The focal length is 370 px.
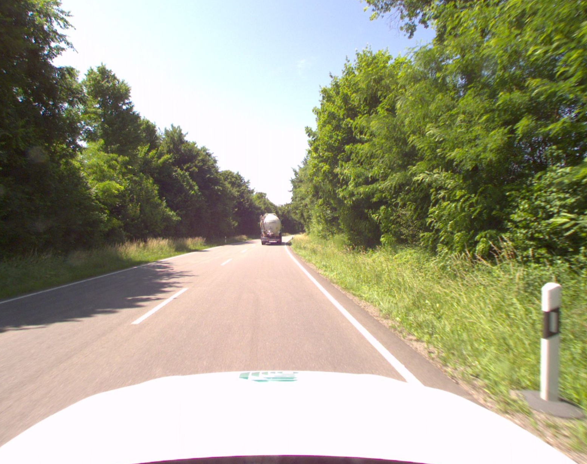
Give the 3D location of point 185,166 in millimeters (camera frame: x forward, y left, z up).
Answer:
(47281, 14358, 8449)

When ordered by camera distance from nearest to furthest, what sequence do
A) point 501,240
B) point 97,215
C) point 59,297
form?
point 59,297
point 501,240
point 97,215

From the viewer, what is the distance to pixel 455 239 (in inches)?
414

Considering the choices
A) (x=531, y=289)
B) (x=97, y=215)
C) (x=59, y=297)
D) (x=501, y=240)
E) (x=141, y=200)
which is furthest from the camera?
(x=141, y=200)

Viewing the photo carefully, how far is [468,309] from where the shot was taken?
249 inches

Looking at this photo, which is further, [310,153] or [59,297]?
[310,153]

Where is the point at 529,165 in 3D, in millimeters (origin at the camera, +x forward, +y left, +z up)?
(9365, -5622, 1568)

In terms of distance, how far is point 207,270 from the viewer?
598 inches

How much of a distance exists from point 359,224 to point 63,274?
1614 centimetres

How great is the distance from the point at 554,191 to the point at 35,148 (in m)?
18.1

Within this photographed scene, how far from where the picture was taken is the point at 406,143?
13216 millimetres

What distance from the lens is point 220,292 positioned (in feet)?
31.1

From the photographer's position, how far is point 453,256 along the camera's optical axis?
10.4 m

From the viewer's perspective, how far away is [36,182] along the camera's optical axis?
54.0ft

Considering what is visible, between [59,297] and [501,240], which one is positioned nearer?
[59,297]

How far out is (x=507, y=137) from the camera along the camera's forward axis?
840cm

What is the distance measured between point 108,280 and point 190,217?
1372 inches

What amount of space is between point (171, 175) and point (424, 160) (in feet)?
131

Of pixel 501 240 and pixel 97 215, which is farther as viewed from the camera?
pixel 97 215

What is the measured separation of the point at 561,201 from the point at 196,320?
7.20m

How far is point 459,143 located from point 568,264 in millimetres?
3667

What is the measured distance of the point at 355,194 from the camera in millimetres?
19476

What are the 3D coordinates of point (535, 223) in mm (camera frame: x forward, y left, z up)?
(8237, -5068, 180)
